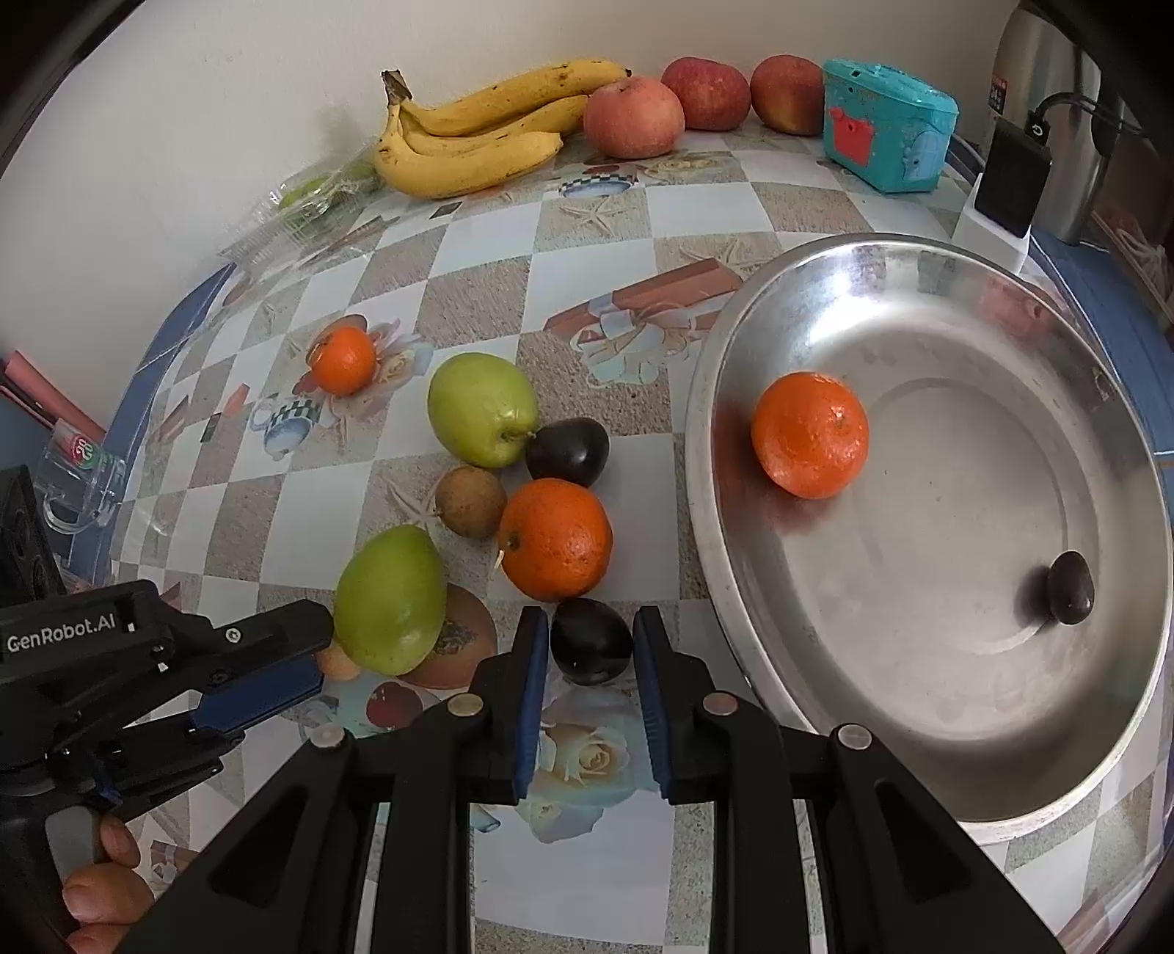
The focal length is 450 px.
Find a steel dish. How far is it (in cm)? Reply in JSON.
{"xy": [734, 514], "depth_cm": 12.3}
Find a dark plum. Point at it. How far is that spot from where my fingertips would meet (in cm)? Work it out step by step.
Where the fingertips would meet: pixel (588, 629), depth ≈ 12.9 cm
Dark plum: pixel (567, 452), depth ≈ 14.4 cm
Forward = object depth - fingertip depth = 14.4 - 12.9 = 1.5 cm
Right of the fingertips ≈ -0.7 cm
Down from the fingertips ≈ -5.3 cm
Total distance = √(forward² + right² + down²) = √(1.5² + (-0.7)² + (-5.3)²) = 5.6 cm
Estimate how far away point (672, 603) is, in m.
0.139
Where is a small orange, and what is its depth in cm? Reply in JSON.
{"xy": [342, 360], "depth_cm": 19.2}
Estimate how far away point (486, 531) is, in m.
0.151
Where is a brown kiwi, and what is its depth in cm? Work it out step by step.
Pixel: (470, 501)
Opposite edges: (455, 533), (481, 469)
Size in pixels = √((481 - 455)² + (533 - 469)²) = 69 px
True size ≈ 2.3 cm
Distance from the camera = focal length × true size / size in pixels = 450 × 2.3 / 69 = 15.0 cm
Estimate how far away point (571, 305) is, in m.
0.199
